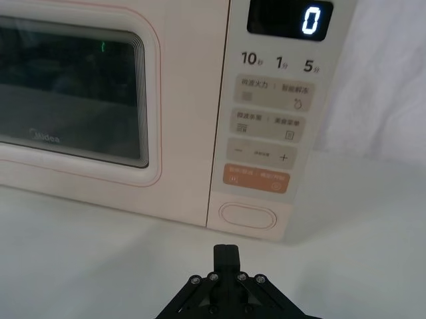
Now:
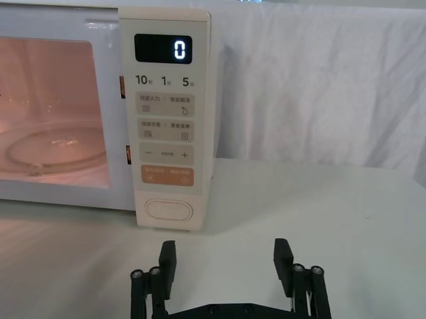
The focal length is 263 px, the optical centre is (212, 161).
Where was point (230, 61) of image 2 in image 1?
hidden
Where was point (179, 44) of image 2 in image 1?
[312, 12]
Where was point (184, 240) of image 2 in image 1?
[259, 250]
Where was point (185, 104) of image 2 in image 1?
[300, 95]
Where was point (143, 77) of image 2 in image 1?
[252, 55]
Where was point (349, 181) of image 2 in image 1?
out of view
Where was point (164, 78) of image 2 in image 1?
[280, 58]
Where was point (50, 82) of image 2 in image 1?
hidden
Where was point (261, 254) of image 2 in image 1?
[351, 277]
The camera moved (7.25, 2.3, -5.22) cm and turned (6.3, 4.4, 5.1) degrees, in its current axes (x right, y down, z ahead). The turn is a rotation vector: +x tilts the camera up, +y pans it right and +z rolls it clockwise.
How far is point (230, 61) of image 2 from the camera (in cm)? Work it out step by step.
In image 1: hidden, so can't triangulate
Estimated depth ≈ 55.2 cm
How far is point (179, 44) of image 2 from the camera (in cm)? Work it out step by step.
In image 1: (312, 12)
Lens distortion: small
Corrected for the turn = (312, 12) rotated by (-6.3, -4.4, -5.1) degrees = (274, 44)
Parallax in x = 274 - 179 = 95 px
Pixels from centre = 274 - 212 = 62 px
Depth = (focal length × move right - pixels from centre × move ahead) / parallax = (263 × 7.25 - 62 × (-5.22)) / 95 = (1906.75 - (-323.64)) / 95 = 2230.39 / 95 = 23.5 cm
